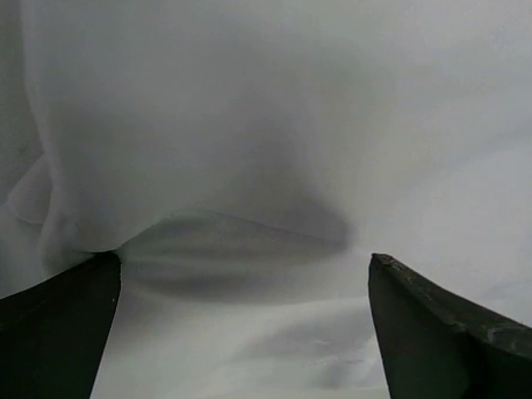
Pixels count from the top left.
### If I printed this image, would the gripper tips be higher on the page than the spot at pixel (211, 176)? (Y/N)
N

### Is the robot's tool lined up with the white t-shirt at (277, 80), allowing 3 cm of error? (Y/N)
N

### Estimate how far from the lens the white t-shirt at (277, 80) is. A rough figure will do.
Around 12 cm

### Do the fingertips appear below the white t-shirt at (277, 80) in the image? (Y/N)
Y

